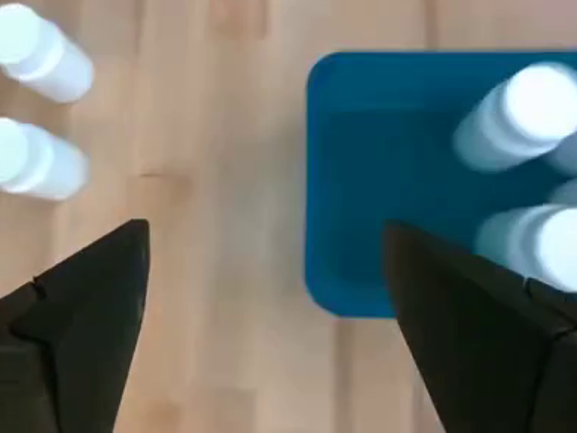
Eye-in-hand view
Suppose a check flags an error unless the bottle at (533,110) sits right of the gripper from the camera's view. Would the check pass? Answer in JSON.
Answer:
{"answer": "yes"}
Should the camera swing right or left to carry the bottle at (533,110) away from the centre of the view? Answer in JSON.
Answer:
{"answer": "left"}
